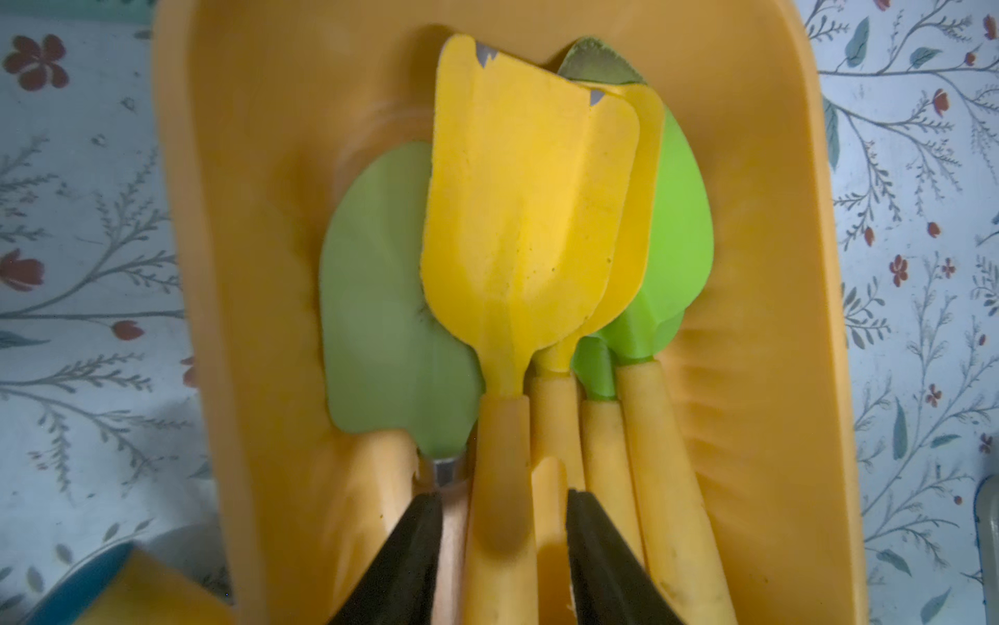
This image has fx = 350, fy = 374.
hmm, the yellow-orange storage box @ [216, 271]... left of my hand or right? left
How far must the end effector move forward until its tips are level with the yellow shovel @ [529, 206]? 49 millimeters
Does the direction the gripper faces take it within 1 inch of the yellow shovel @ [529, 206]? nope
